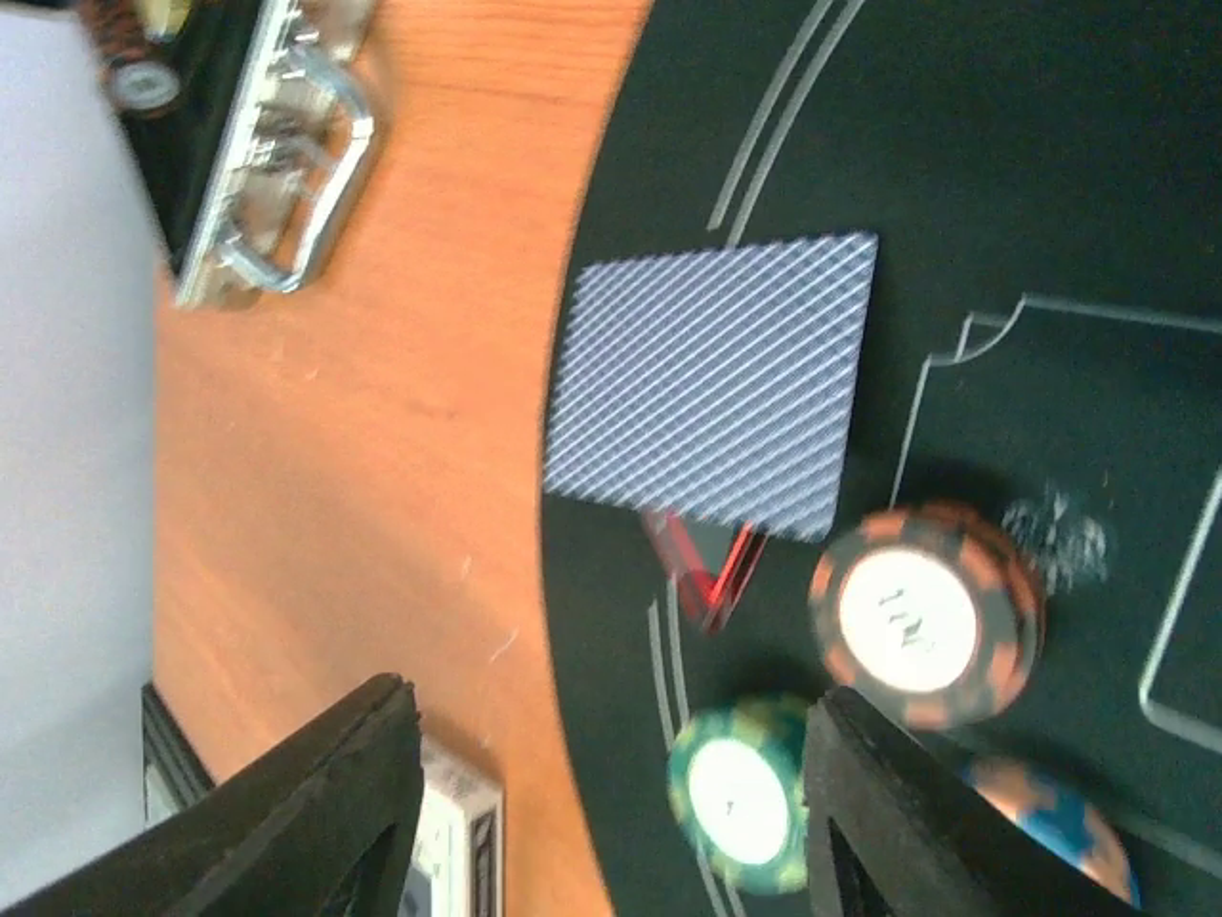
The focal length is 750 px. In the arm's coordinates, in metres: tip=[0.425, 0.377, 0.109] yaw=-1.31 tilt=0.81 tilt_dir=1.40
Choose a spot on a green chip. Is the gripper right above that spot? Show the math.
Green chip: pixel (736, 759)
Where the gripper would land: (873, 595)
Error right in the image ≈ -0.028 m
Error up in the image ≈ -0.044 m
Image right, in the arm's axes = (cos(yaw), sin(yaw)) = (cos(-1.31), sin(-1.31)) = (0.258, -0.966)
Image up, in the arm's axes = (-sin(yaw), cos(yaw)) = (0.966, 0.258)
Move = error right · image right + error up · image up = -0.028 · (0.258, -0.966) + (-0.044) · (0.966, 0.258) = (-0.050, 0.016) m
New position = tip + move = (0.425, 0.377) + (-0.050, 0.016) = (0.375, 0.393) m
Distance to move = √((-0.050)² + 0.016²) = 0.052 m
Lined up (within 0.02 m)? 0.052 ≥ 0.02, so no
